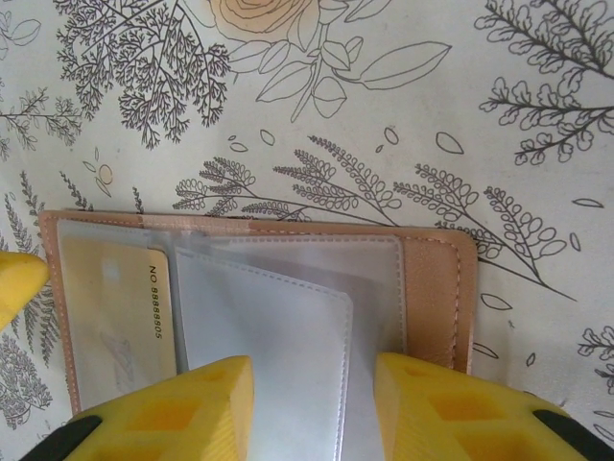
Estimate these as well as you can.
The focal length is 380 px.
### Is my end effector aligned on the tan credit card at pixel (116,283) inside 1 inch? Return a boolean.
False

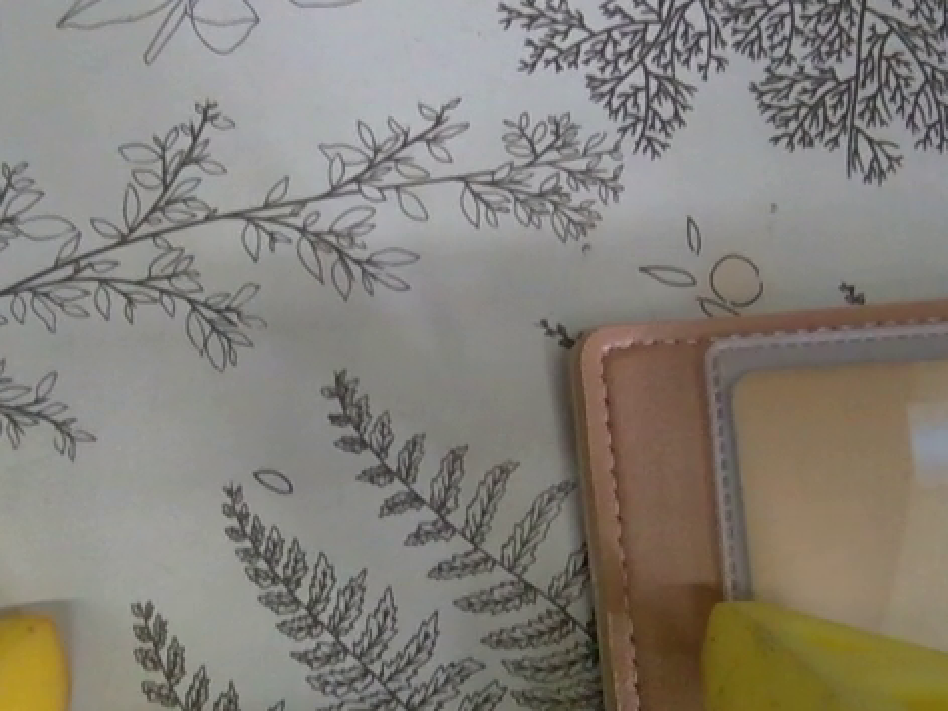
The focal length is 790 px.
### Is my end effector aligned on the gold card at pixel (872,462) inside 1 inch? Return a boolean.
False

